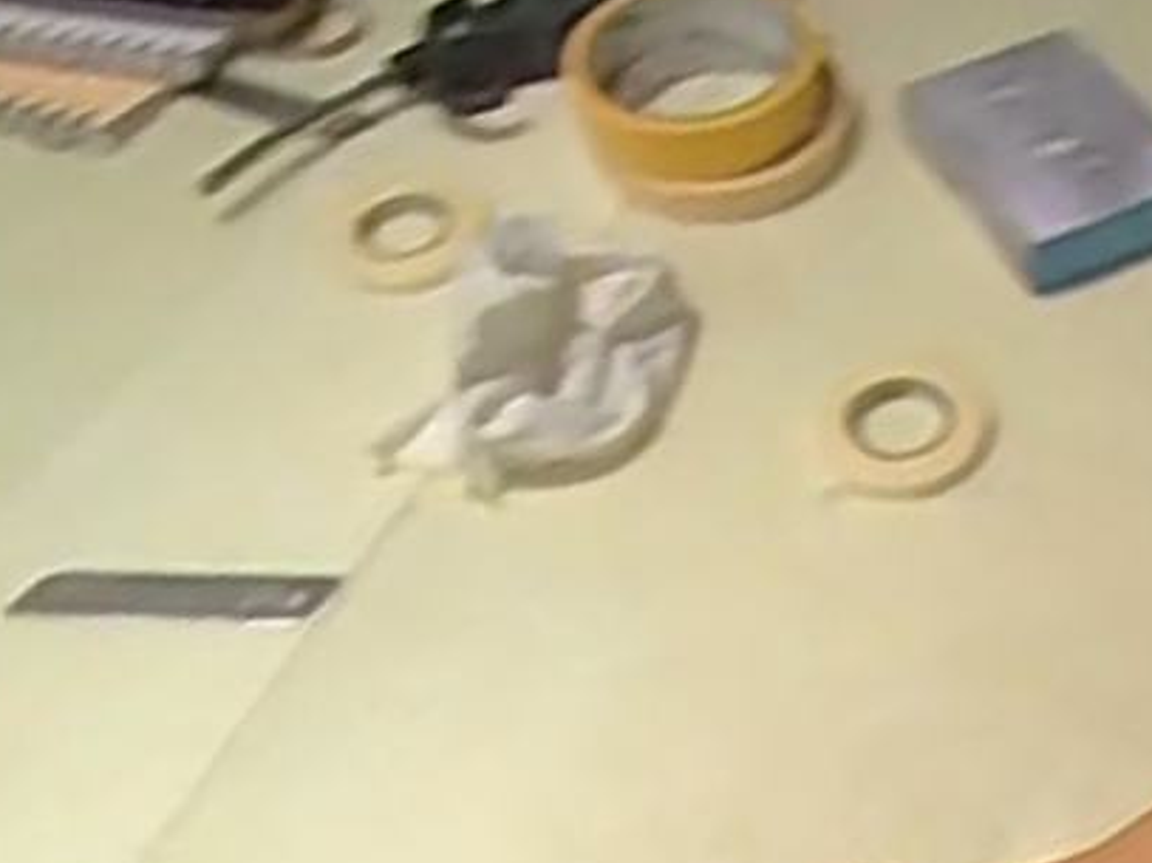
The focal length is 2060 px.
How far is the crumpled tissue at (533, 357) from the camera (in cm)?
66.5
